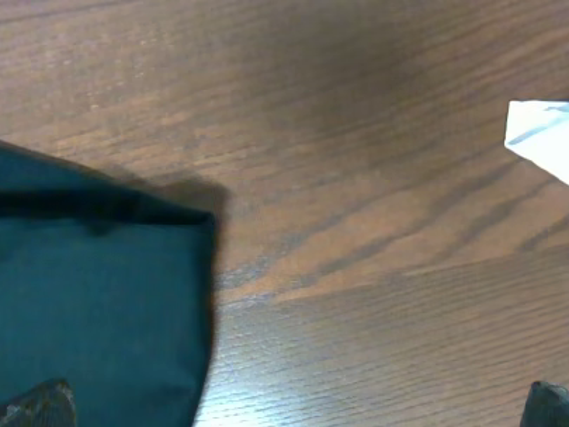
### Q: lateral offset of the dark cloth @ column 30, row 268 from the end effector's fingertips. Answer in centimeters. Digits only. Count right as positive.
-14.3

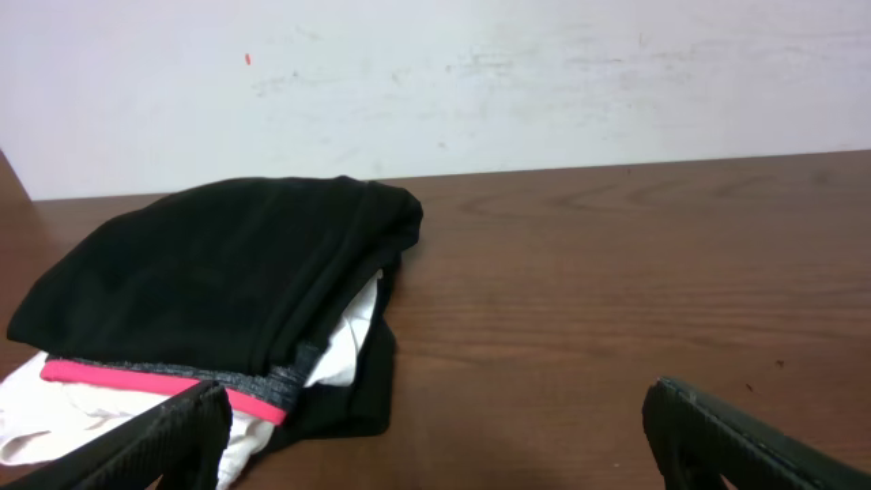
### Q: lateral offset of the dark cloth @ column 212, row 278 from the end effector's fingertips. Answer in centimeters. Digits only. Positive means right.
-13.6

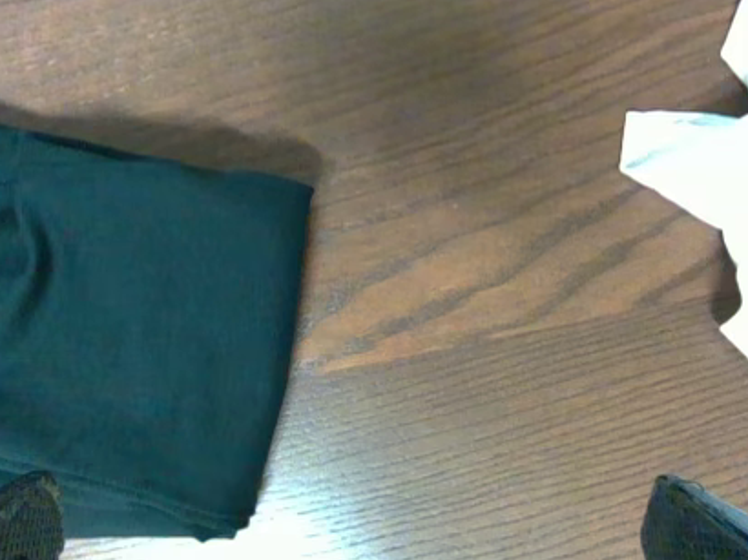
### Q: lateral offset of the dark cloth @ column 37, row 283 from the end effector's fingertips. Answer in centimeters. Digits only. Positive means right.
-13.2

